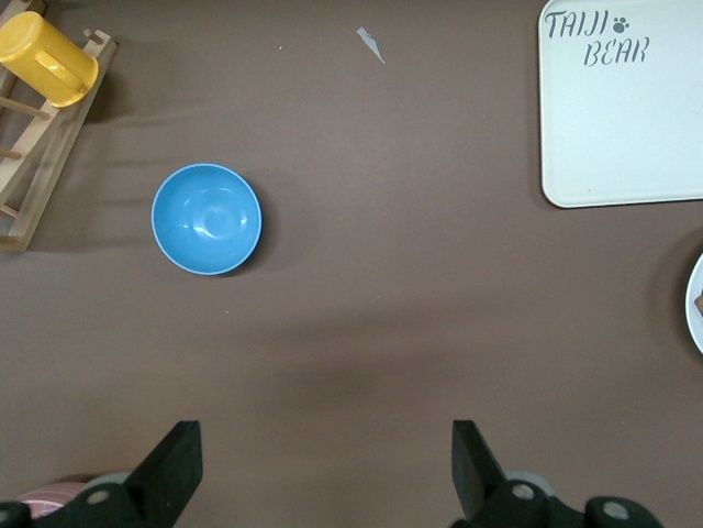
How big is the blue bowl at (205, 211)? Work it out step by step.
Physical size ~ 13.4 cm
Edges: (166, 179), (245, 258)
Apparent size = sqrt((245 - 166)**2 + (258 - 179)**2) = 112 px
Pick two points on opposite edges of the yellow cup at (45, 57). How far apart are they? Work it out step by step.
Physical size ~ 6.5 cm
Edges: (27, 82), (63, 35)
Apparent size = sqrt((63 - 27)**2 + (82 - 35)**2) = 59 px
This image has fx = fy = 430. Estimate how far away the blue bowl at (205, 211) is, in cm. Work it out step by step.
Distance = focal length * physical size / apparent size = 430 * 13.4 / 112 = 51.4 cm
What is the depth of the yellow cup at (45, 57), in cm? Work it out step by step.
Distance = focal length * physical size / apparent size = 430 * 6.5 / 59 = 47.4 cm
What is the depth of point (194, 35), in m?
0.54
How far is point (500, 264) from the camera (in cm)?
56.5
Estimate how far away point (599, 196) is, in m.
0.56
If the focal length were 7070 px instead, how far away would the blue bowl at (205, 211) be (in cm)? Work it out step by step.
Distance = focal length * physical size / apparent size = 7070 * 13.4 / 112 = 845.9 cm
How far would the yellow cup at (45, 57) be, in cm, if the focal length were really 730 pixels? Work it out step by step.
Distance = focal length * physical size / apparent size = 730 * 6.5 / 59 = 80.4 cm
